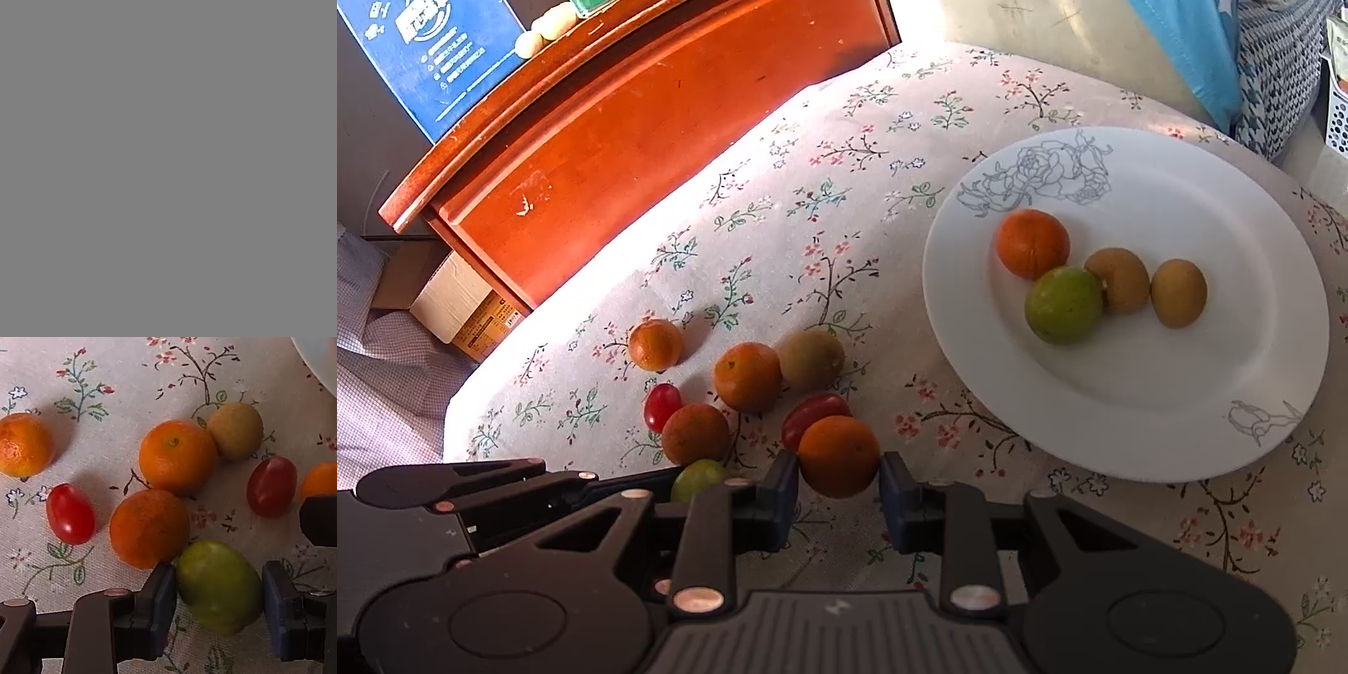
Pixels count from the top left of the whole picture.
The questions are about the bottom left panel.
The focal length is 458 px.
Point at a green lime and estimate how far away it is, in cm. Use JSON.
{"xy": [219, 584], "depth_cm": 14.3}
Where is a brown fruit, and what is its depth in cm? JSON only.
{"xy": [236, 430], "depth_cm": 20.3}
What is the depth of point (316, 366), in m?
0.239
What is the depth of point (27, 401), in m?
0.221
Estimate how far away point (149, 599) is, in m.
0.116
